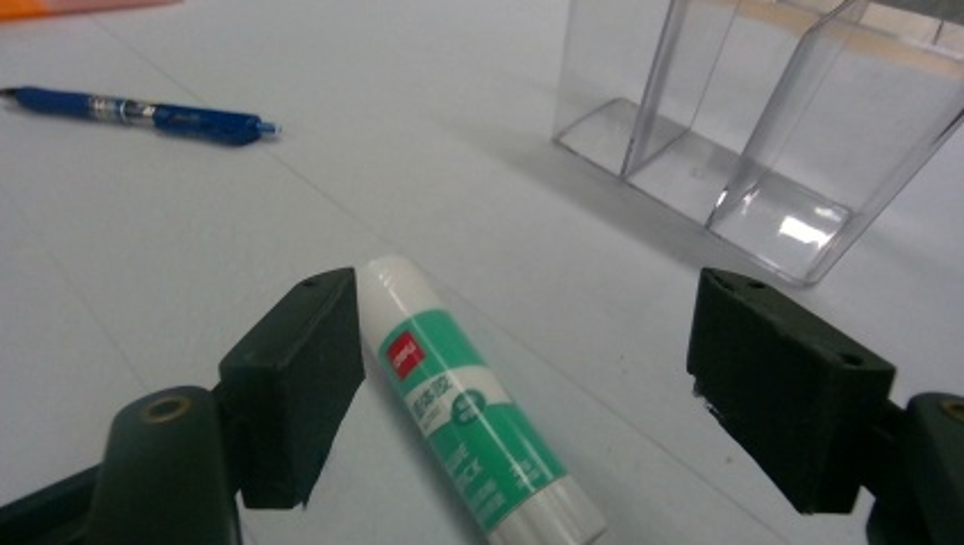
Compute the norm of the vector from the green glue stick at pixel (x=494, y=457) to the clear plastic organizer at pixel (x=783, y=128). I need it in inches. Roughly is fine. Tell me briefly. Somewhere around 5in.
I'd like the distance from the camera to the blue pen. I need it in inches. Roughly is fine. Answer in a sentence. It's about 9in away.
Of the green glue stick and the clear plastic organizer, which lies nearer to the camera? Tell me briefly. Should be the green glue stick.
